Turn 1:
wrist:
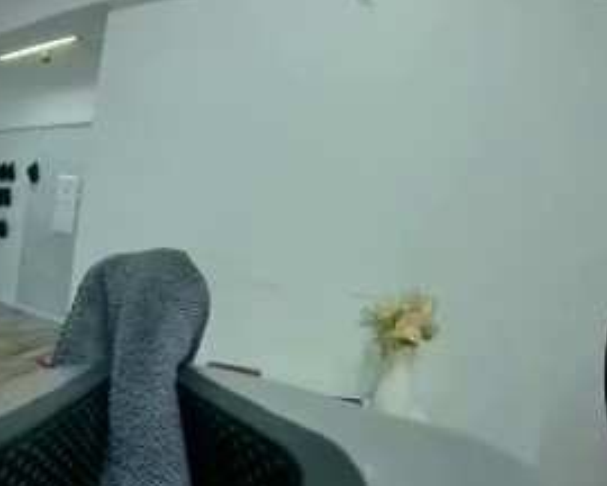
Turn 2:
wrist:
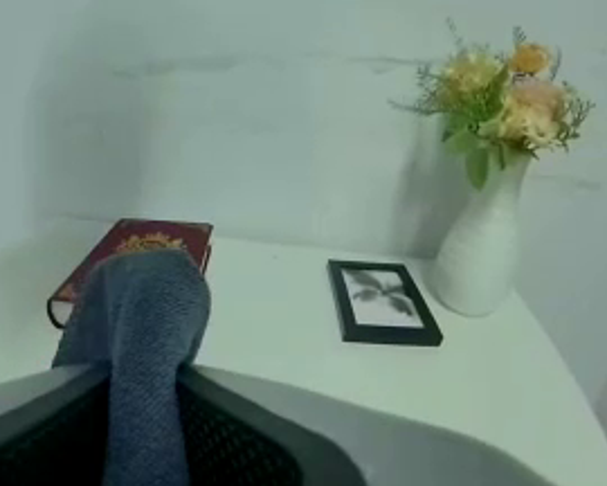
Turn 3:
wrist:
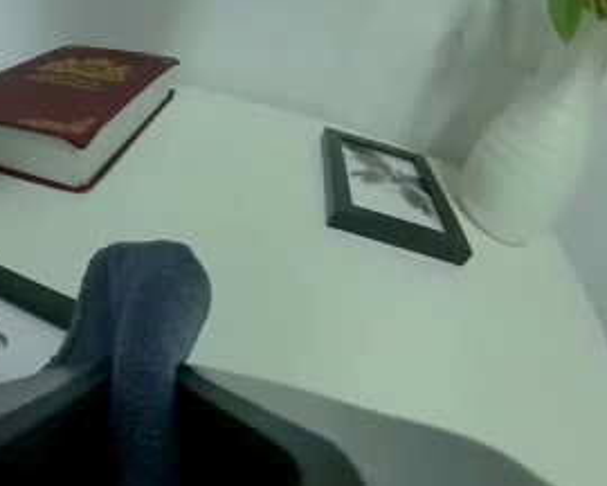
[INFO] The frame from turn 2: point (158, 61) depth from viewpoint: 17.5 in
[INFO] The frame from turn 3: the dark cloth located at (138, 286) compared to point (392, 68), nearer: the dark cloth located at (138, 286)
